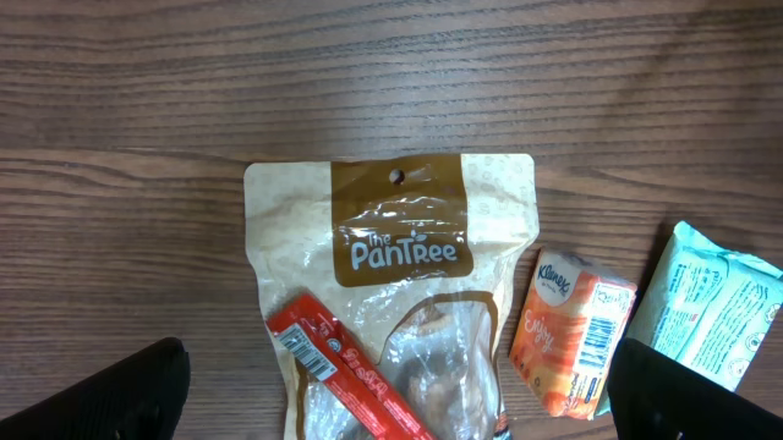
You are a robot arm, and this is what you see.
(1) What is the depth gap between the gripper fingertips and the green wipes pack at x=713, y=297, along the approach direction only in cm?
Solution: 11.5 centimeters
(2) Give the distance from the end effector fingertips to the orange Kleenex tissue pack at x=580, y=297. Answer in cm.
Solution: 13.1 centimeters
(3) how far left-right is the green wipes pack at x=713, y=297 relative to the hand
Answer in cm.
Solution: right by 18.6 centimeters
